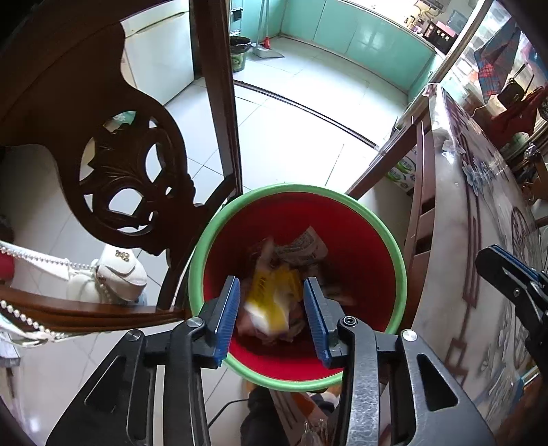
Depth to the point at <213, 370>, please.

69.0cm

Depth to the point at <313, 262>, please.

37.5cm

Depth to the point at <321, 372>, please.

19.5cm

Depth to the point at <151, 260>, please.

82.6cm

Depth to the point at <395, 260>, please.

22.0cm

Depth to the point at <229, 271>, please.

32.5cm

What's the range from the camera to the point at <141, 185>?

20.7cm

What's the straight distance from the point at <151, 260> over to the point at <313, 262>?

76.4cm

